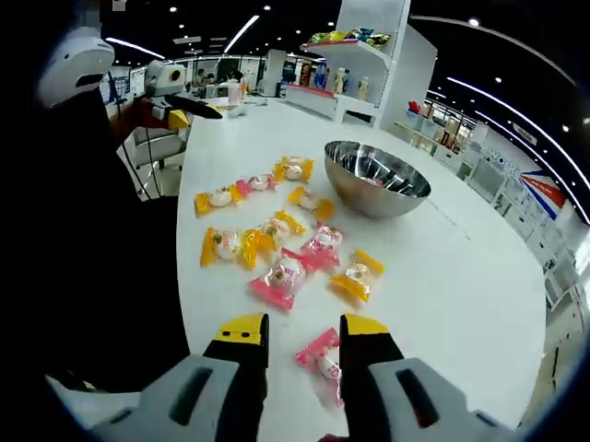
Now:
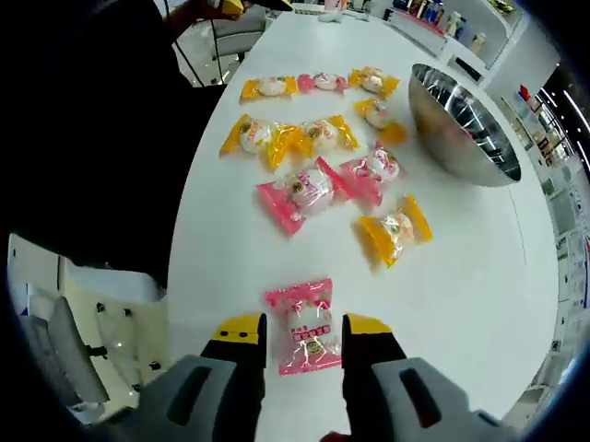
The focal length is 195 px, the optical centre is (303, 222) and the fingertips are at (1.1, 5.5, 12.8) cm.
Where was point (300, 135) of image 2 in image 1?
[260, 235]
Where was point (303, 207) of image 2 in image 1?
[289, 288]
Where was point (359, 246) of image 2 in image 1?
[339, 298]
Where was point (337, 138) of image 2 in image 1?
[289, 229]
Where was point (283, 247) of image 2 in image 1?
[287, 321]
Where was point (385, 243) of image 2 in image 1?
[356, 287]
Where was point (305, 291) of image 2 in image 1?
[321, 341]
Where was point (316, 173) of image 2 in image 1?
[287, 260]
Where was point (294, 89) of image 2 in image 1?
[238, 197]
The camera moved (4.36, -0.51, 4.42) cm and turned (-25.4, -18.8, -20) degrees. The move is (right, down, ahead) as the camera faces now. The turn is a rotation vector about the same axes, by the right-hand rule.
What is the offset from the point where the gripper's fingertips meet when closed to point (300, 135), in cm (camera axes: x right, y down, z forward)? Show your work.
Same point in image 1: (260, 235)
Lens distortion: small
Without the rotation = (260, 235) rotated by (25.4, 18.8, 20) degrees = (338, 141)
Parallax in x = 338 - 300 = 38 px
Pixels from centre = 338 - 303 = 35 px
Depth = (focal length × move right - pixels from centre × move ahead) / parallax = (195 × 4.36 - 35 × 4.42) / 38 = (850.2 - 154.7) / 38 = 695.5 / 38 = 18.3 cm
Right of the camera ≈ -0.4 cm
Down from the camera ≈ -8.7 cm
Offset = (right, down, depth) - fingertips = (-0.4, -8.7, 18.3) - (1.1, 5.5, 12.8) = (-1.5, -14.2, 5.5) cm
Would closing now pinch that exact spot? no
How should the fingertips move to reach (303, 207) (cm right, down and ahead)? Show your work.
Same point in image 1: (289, 288)
Lens distortion: small
Without the rotation = (289, 288) rotated by (25.4, 18.8, 20) degrees = (347, 203)
Parallax in x = 347 - 303 = 44 px
Pixels from centre = 347 - 303 = 44 px
Depth = (focal length × move right - pixels from centre × move ahead) / parallax = (195 × 4.36 - 44 × 4.42) / 44 = (850.2 - 194.48) / 44 = 655.72 / 44 = 14.9 cm
Right of the camera = (x - centre x) × depth / focal length = (303 - 303) × 14.9 / 195 = 0.0 cm
Down from the camera = (y - centre y) × depth / focal length = (207 - 222) × 14.9 / 195 = -1.1 cm
Offset = (right, down, depth) - fingertips = (0.0, -1.1, 14.9) - (1.1, 5.5, 12.8) = (-1.1, -6.6, 2.1) cm
Would closing now pinch that exact spot? no
